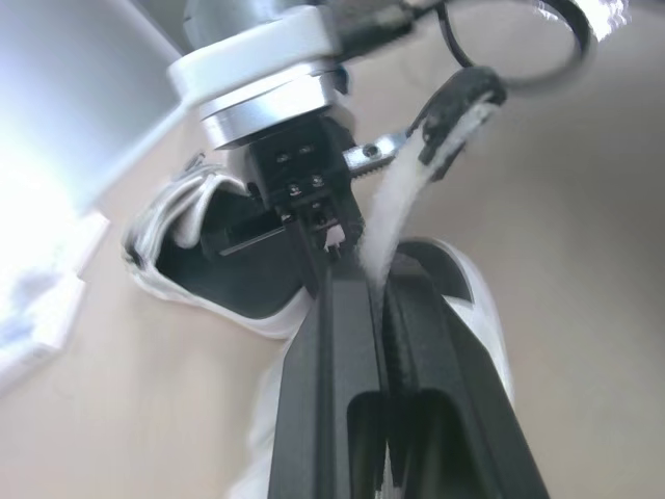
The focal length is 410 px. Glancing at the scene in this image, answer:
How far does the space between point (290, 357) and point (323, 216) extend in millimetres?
106

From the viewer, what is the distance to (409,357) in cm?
6.0

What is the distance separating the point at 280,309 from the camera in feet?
0.71

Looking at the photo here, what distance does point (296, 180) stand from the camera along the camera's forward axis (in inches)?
6.15

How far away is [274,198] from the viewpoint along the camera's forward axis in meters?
0.16

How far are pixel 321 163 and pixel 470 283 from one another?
0.08m

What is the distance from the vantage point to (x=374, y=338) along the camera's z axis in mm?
64

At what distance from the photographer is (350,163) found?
0.523ft

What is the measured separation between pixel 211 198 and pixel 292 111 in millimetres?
175

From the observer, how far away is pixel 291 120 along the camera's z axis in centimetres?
13.3

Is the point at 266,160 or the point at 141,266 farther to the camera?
the point at 141,266

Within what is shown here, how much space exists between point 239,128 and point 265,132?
0.039 ft

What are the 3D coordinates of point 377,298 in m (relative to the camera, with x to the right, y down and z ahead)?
(0.008, 0.009, 0.073)

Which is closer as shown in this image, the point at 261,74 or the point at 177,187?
the point at 261,74

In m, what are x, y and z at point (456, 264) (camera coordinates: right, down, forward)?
(0.054, 0.008, 0.179)

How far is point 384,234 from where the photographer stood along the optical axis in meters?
0.07

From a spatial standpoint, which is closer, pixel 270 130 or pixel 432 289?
pixel 432 289

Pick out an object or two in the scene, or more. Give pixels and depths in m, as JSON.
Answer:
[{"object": "white strap", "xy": [410, 187], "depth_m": 0.073}]
